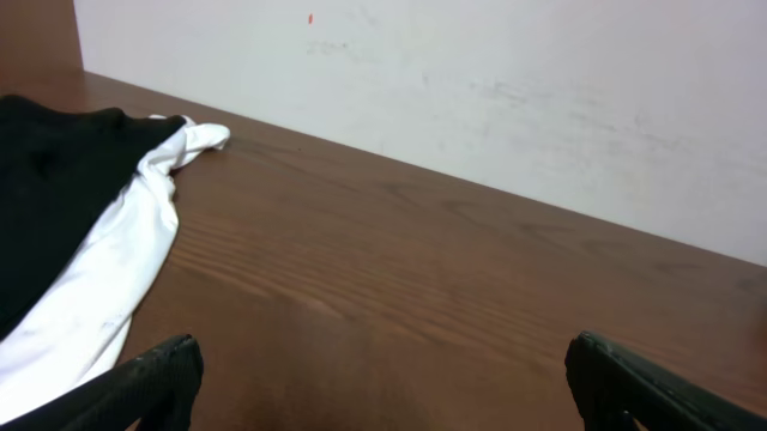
Query: Tell me whether the black garment at <70, 153> is left or right of the end effector.
Result: Left
Query: In this picture, how far from the camera is the white garment at <62, 346>?
Result: 9.3 inches
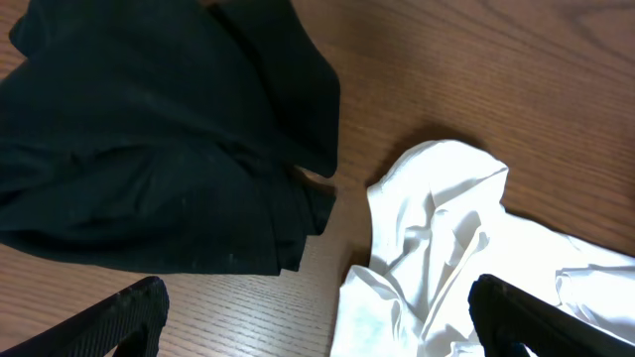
Query: Tell me whether the black garment at <171, 95> is left or right of the end effector.
Result: Left
Query: In this picture, how far from the camera is the white garment at <448, 238>?
Result: 11.6 inches
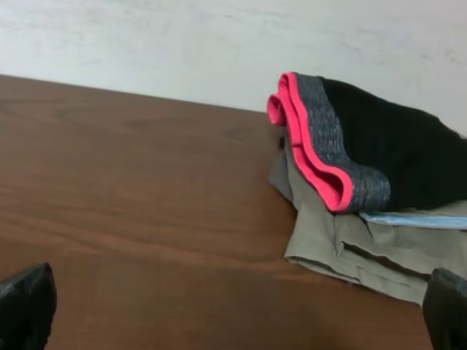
Query: Tell me whether the black garment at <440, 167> is left or right of the end effector.
Result: Right
Query: In this picture, how far from the camera is the black garment?
Result: 14.8 inches
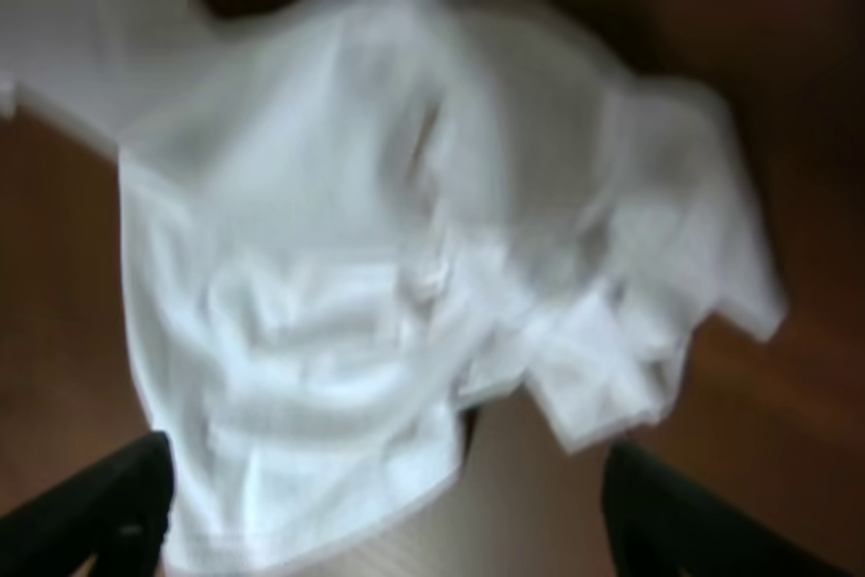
Query: Tell me whether the cloth at <441, 221> is left or right of the end effector.
Result: Right
Query: In this picture, how far from the camera is the cloth at <441, 221>?
Result: 10.6 inches
